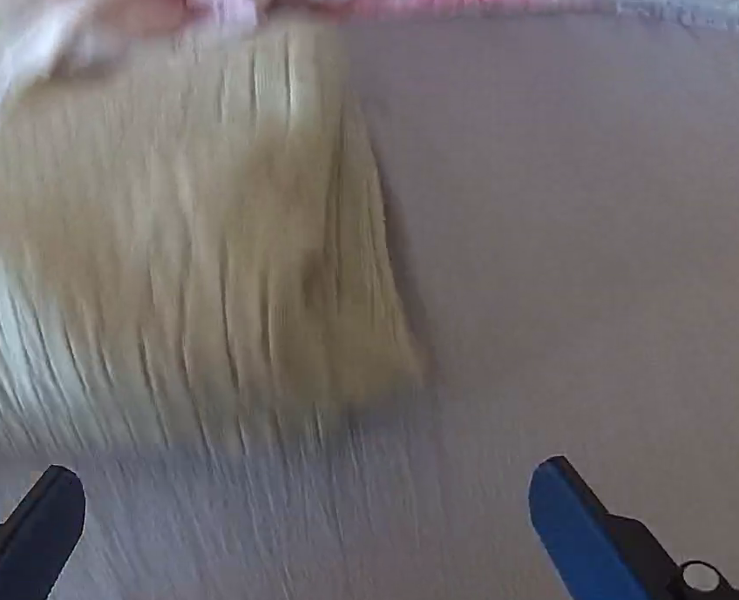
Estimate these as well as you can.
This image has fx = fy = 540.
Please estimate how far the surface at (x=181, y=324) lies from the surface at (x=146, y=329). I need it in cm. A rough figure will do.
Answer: 1 cm
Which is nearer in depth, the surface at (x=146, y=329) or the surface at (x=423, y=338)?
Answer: the surface at (x=146, y=329)
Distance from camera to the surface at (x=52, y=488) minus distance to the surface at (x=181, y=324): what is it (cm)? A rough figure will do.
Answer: -5 cm
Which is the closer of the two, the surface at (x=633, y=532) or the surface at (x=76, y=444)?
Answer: the surface at (x=633, y=532)
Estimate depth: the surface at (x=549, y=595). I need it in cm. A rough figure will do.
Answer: 14 cm
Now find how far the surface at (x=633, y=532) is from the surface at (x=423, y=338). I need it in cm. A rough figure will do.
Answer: 11 cm
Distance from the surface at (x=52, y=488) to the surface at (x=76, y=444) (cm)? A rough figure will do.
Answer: 8 cm
